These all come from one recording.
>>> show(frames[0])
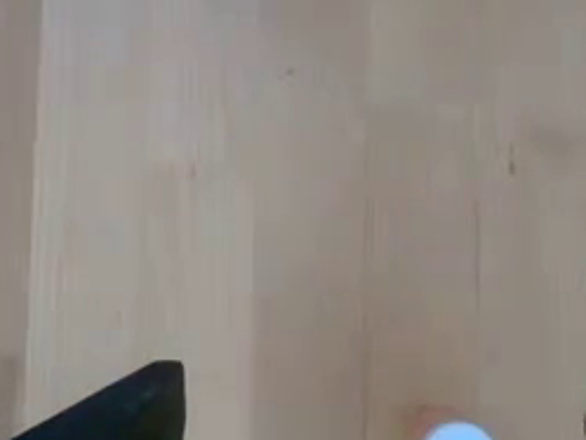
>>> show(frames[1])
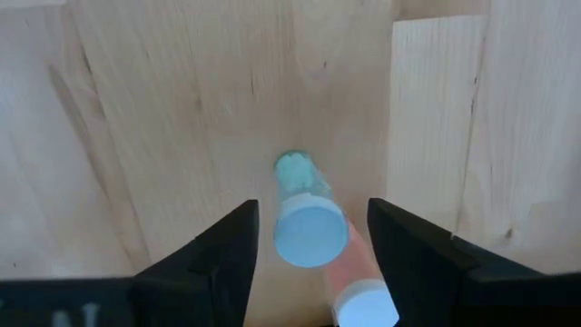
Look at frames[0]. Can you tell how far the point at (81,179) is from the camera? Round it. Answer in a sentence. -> The camera depth at the point at (81,179) is 13 in.
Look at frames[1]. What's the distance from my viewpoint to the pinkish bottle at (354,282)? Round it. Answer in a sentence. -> By my estimate, the pinkish bottle at (354,282) is 5 in from the camera.
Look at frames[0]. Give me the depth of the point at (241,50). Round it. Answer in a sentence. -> Looking through the camera, the point at (241,50) is about 13 in away.
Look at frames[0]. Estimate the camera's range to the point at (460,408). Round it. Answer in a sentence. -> The camera is separated from the point at (460,408) by 12 in.
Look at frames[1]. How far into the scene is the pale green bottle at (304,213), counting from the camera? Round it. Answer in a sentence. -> The depth of the pale green bottle at (304,213) is 4 in.
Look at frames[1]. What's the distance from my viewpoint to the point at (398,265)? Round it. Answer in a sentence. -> The distance from the camera to the point at (398,265) is 3 in.
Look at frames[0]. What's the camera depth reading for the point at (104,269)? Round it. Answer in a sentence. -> From the lens, the point at (104,269) is about 13 in away.
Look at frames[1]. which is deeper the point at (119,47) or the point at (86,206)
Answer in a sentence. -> Between the point at (119,47) and the point at (86,206), the object deeper in the scene is the point at (86,206).
